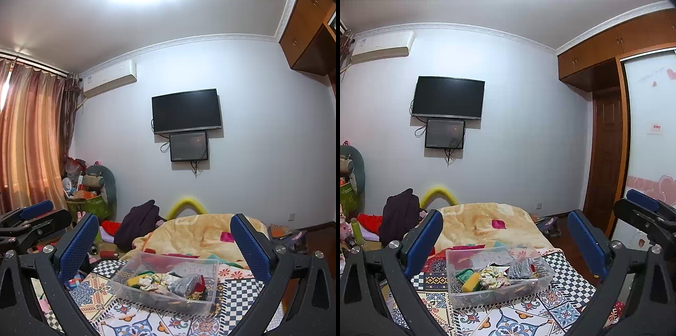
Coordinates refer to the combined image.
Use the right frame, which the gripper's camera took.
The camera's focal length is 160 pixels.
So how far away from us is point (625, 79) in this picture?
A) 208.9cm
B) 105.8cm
B

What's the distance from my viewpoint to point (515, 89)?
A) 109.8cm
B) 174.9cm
B

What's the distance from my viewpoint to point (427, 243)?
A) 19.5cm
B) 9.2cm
B

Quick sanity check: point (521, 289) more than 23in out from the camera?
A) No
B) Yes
A

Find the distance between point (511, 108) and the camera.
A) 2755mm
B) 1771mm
B

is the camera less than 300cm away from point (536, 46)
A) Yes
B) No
A

